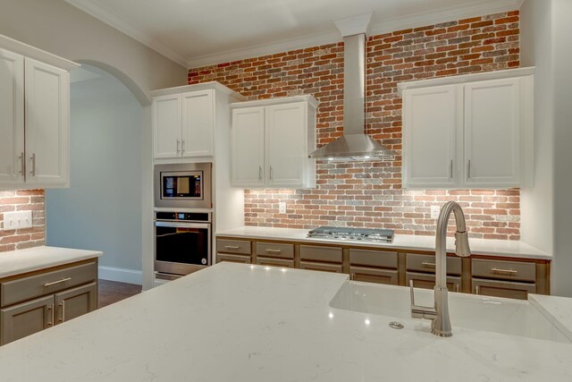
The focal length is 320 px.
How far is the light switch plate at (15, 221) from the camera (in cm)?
262.9
